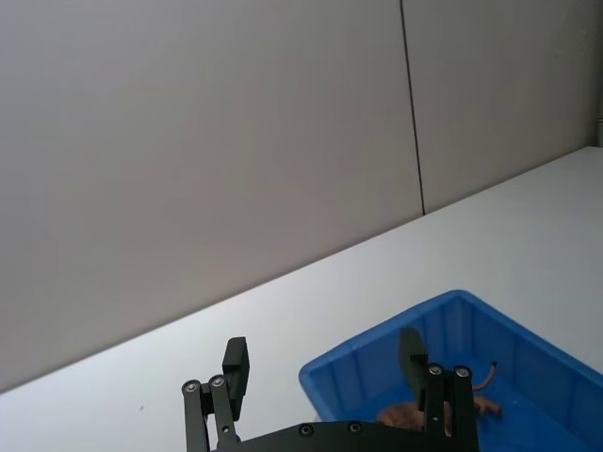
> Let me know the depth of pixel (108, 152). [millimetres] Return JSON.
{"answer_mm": 431}
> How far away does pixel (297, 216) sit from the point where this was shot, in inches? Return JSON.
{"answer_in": 22.1}
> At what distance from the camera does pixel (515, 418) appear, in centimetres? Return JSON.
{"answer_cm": 29.3}
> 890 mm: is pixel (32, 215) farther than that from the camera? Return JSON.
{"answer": false}
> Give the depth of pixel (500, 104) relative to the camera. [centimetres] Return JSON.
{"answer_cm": 65.1}
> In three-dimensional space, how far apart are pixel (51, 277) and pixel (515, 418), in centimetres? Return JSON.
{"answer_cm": 50.5}
